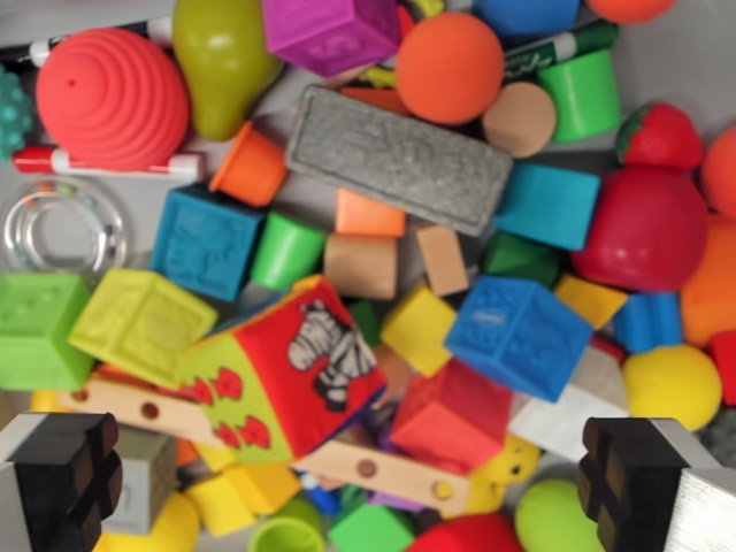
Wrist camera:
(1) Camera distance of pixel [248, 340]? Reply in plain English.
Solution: The estimated depth of pixel [248, 340] from the camera is 29.3 cm.
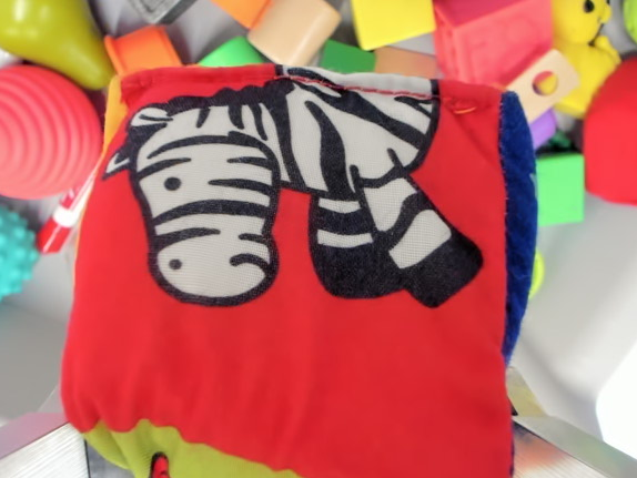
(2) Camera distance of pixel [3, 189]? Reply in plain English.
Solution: The estimated depth of pixel [3, 189] from the camera is 33.9 cm.
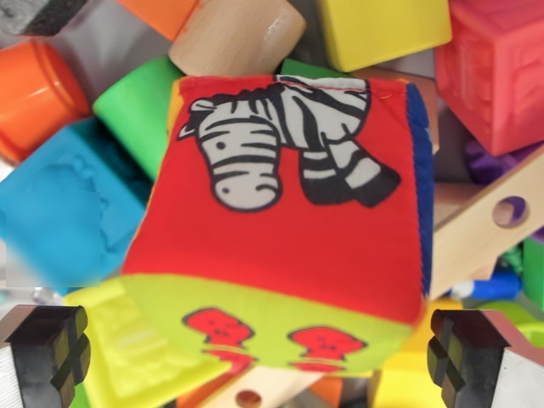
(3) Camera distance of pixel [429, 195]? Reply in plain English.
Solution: The estimated depth of pixel [429, 195] from the camera is 11.6 cm.
